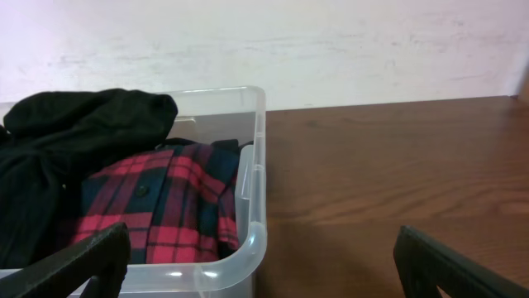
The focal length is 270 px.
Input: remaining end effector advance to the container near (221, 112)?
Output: 0.274 metres
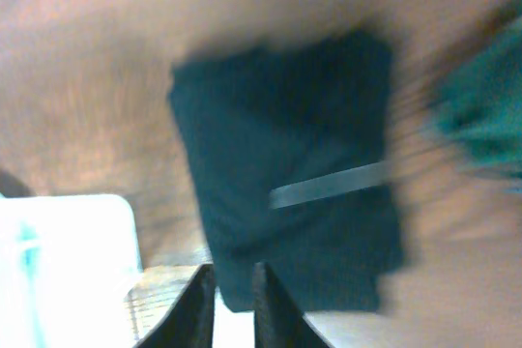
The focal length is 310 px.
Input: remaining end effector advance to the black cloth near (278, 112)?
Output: 0.160 metres
